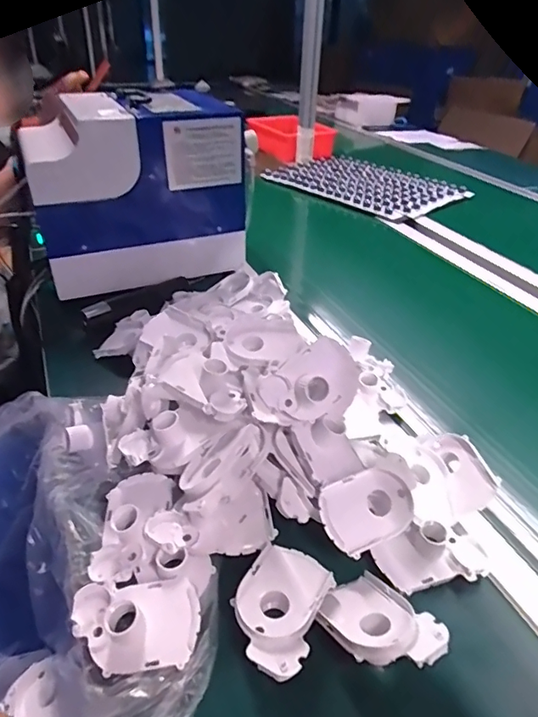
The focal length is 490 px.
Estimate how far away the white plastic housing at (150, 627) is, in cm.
39.5
